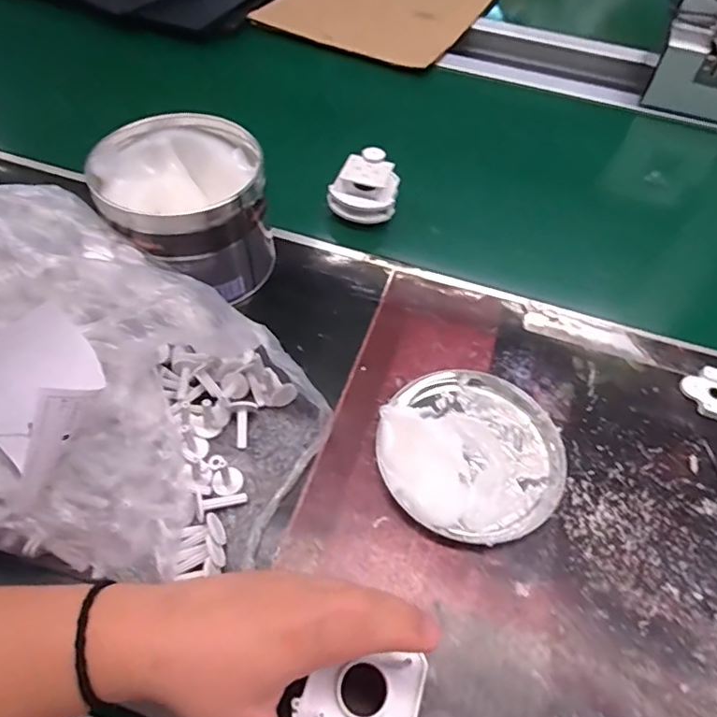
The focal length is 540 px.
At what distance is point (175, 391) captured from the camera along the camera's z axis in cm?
39.2

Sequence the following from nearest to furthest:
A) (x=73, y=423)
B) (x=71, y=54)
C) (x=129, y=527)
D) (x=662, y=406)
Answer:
(x=73, y=423) → (x=129, y=527) → (x=662, y=406) → (x=71, y=54)

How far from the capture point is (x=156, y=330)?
1.088 ft

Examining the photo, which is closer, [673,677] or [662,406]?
[673,677]

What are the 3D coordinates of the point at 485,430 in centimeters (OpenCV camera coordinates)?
(9.4, 5.3, 39.6)

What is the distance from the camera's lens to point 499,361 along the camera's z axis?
0.434 metres

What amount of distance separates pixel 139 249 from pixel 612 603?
398 millimetres

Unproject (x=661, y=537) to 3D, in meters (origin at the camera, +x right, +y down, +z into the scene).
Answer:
(0.201, 0.119, 0.352)

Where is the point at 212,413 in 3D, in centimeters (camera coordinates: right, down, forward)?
(-10.3, 3.9, 38.1)

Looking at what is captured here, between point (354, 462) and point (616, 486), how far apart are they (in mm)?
184

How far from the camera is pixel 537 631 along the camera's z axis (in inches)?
12.46

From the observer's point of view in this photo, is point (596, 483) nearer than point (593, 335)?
Yes

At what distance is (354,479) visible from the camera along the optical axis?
0.368 meters

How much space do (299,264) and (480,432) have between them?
22.2cm

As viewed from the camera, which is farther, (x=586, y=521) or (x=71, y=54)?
(x=71, y=54)

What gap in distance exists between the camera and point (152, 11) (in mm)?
749

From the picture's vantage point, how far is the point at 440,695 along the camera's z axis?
0.296 meters

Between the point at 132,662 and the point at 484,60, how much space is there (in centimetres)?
83.7

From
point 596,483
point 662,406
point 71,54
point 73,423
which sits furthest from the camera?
point 71,54

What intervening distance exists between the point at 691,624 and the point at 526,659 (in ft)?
0.347

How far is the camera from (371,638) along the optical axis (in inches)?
9.83

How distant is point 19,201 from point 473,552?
1.244 feet

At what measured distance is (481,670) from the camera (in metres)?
0.304
